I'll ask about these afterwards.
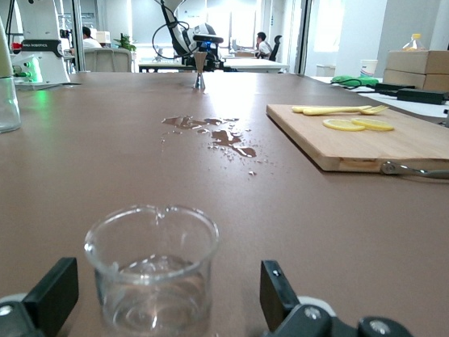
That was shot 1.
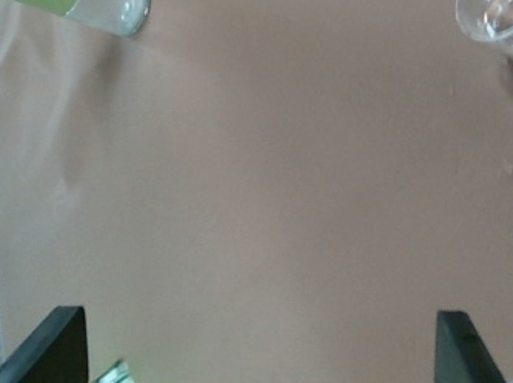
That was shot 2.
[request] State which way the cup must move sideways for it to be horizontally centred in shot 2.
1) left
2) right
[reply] 1)
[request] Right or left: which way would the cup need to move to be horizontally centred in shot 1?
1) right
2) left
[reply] 1)
